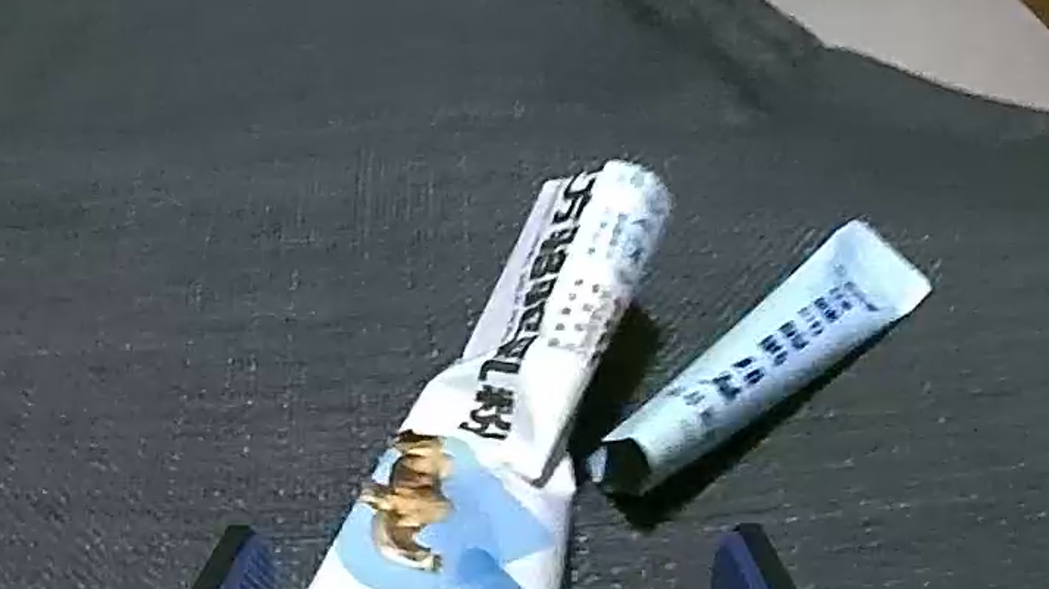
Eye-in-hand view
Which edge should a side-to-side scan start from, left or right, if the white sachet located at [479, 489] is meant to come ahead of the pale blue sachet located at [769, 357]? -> Left.
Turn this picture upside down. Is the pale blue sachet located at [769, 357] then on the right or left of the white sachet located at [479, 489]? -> Left.
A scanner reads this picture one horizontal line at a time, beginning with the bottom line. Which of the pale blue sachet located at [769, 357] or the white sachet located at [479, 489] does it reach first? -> The white sachet.
